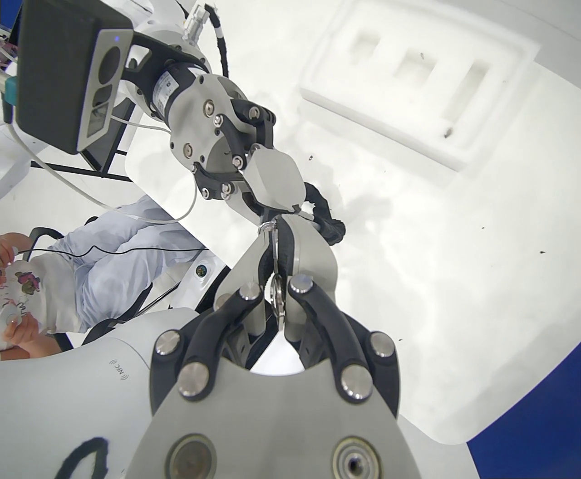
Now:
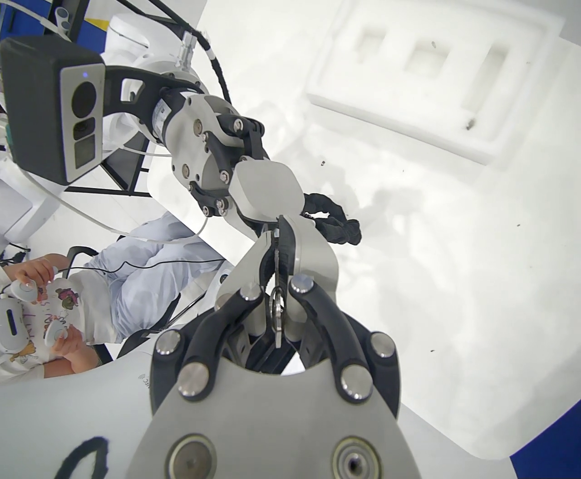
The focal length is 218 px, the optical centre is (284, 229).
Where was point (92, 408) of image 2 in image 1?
[60, 392]
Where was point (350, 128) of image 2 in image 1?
[338, 126]
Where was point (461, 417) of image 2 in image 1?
[425, 403]
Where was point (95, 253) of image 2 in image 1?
[60, 236]
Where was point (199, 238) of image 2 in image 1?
[178, 226]
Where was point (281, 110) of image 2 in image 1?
[272, 102]
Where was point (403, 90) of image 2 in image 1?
[391, 95]
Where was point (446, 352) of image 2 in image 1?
[413, 341]
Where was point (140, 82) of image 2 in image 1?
[147, 51]
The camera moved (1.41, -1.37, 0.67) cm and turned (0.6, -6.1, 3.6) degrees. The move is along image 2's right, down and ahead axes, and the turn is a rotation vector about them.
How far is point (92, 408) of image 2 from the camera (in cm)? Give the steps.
Same point in image 1: (60, 392)
Lens distortion: too large to triangulate
Estimated depth ≈ 26.0 cm
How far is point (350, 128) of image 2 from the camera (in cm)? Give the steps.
Same point in image 1: (338, 126)
Lens distortion: small
Corrected for the turn = (338, 126) rotated by (-0.6, 6.1, -3.6) degrees = (356, 122)
Shift in x = 356 - 350 = 6 px, too small to triangulate
Estimated depth ≈ 37.6 cm
